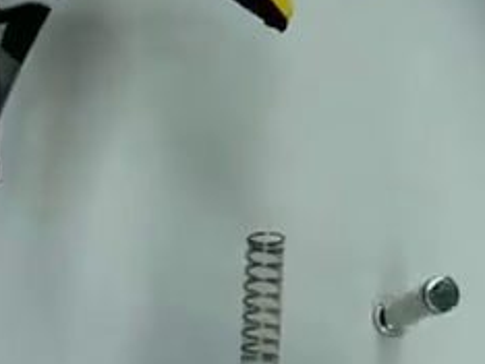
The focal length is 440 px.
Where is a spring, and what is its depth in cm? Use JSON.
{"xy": [266, 249], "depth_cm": 18.3}
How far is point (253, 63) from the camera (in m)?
0.214
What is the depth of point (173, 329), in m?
0.169
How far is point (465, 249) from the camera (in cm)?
19.1
